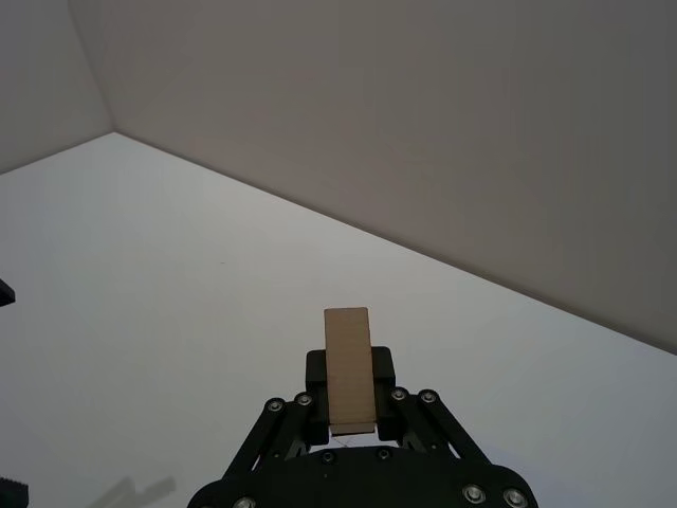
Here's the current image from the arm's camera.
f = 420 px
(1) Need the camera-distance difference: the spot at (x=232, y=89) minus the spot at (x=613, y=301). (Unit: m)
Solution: It's 0.149 m deeper.
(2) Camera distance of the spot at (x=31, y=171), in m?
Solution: The spot at (x=31, y=171) sits about 0.649 m away.
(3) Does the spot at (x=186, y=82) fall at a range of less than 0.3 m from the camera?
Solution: No
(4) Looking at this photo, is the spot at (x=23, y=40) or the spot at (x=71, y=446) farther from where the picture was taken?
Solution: The spot at (x=23, y=40), by depth.
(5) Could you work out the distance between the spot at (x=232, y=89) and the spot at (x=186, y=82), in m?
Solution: approx 0.092 m
